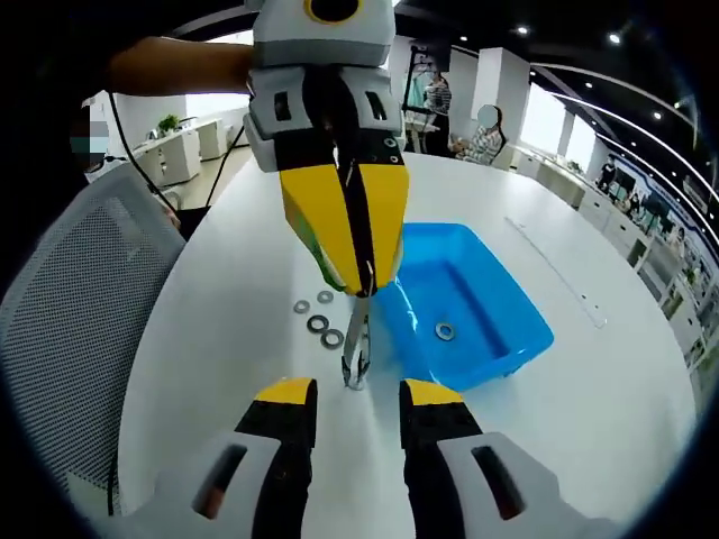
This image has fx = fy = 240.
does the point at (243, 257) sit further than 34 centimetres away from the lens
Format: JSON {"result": false}
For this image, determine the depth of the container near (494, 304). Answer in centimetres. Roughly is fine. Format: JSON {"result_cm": 21}
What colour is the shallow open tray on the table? The tray is blue.
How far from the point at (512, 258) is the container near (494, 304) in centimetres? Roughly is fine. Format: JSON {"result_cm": 15}
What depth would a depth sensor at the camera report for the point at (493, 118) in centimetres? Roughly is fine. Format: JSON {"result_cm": 145}
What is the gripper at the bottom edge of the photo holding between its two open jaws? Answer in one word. Nothing
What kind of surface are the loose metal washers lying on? They are lying on a white tabletop.
